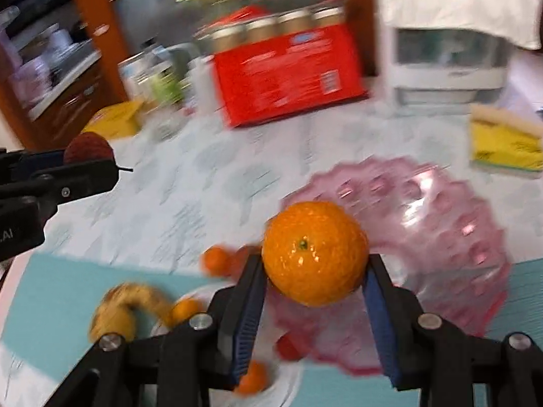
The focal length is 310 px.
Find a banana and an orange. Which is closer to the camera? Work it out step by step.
Banana: at (129, 306), depth ≈ 35.0 cm
Orange: at (315, 251), depth ≈ 10.0 cm
Compare the depths: 10.0 < 35.0
Closer: orange
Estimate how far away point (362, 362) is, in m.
0.24
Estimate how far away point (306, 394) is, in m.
0.28
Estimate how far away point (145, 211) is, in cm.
49.0
